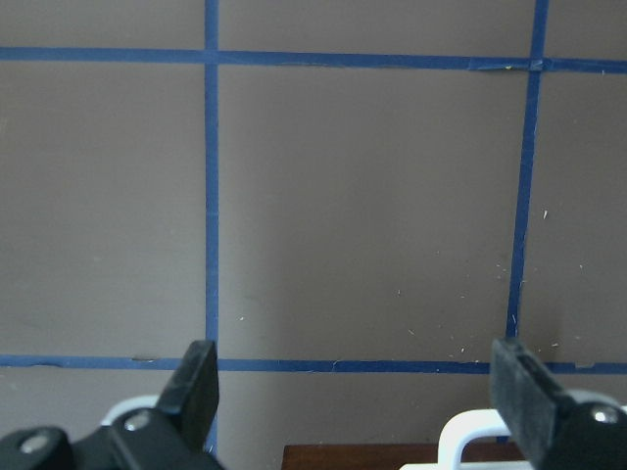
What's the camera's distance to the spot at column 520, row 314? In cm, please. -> 36.5
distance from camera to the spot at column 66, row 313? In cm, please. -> 36.0
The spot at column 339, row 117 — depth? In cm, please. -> 34.4
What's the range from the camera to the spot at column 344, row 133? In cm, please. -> 34.6
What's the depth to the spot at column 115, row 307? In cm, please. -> 36.0
